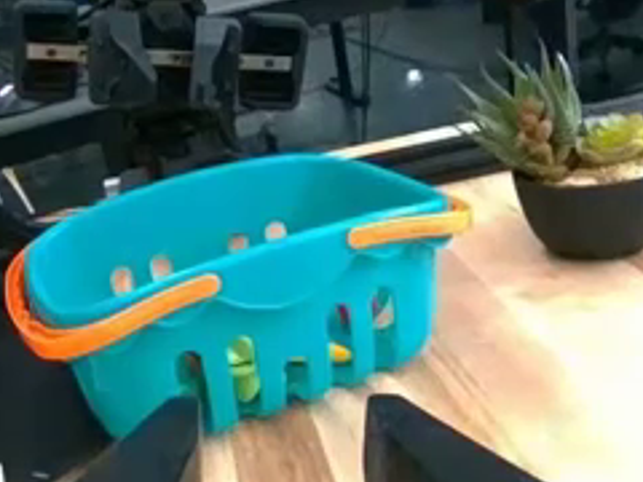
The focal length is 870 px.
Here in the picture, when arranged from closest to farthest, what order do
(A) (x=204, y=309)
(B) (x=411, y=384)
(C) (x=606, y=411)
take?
(A) (x=204, y=309) → (C) (x=606, y=411) → (B) (x=411, y=384)

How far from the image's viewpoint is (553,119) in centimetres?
57.6

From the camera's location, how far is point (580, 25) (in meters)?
4.324

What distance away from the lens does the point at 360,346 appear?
455 mm

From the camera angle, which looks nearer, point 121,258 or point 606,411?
point 606,411

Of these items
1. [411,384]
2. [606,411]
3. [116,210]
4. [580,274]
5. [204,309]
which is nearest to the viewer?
[204,309]

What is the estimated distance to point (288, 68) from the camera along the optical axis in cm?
59.5

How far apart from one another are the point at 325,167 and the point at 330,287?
155 mm

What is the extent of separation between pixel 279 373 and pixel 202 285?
3.00 inches

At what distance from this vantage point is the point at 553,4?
2.769 metres

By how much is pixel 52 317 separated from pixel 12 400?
127 millimetres

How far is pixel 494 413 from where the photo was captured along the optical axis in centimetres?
43.7

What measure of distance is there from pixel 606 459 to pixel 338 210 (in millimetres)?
237

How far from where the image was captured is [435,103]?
13.739 ft

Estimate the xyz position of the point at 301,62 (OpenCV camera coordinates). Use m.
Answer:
(-0.015, -0.119, 0.594)

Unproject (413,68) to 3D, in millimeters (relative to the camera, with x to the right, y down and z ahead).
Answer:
(409, -791, 4133)

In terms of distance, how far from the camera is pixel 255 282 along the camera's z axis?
40.0 cm

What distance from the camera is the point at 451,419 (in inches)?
17.28

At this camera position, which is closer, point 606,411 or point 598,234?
point 606,411

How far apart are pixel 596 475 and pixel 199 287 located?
188mm

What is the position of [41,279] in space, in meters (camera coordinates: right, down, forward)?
(-0.154, 0.021, 0.463)

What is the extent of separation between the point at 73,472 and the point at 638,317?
32.0 cm
